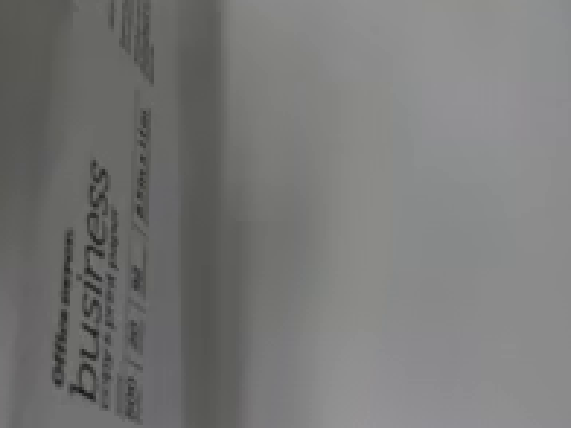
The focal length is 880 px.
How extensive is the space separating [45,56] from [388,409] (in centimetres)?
8.9

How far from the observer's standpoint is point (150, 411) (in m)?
0.158

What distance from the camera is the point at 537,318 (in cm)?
17.1

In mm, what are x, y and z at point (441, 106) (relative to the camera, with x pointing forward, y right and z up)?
(195, 34, 24)

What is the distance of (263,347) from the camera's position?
180 millimetres

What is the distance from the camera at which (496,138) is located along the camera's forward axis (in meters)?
0.189

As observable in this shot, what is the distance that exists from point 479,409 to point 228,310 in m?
0.055

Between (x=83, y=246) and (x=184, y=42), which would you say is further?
(x=184, y=42)

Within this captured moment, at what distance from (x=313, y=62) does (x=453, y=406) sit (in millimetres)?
86

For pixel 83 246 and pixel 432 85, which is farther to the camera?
pixel 432 85

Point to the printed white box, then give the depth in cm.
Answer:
[94, 333], 14.2 cm

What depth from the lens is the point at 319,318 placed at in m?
0.180

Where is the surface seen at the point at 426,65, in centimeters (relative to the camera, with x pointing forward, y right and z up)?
(20.0, 3.2, 3.4)

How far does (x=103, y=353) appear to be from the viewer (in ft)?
0.473

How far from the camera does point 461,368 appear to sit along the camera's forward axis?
0.557 feet

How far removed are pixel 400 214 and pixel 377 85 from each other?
32mm

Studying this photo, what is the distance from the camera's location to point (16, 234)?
13.1 cm
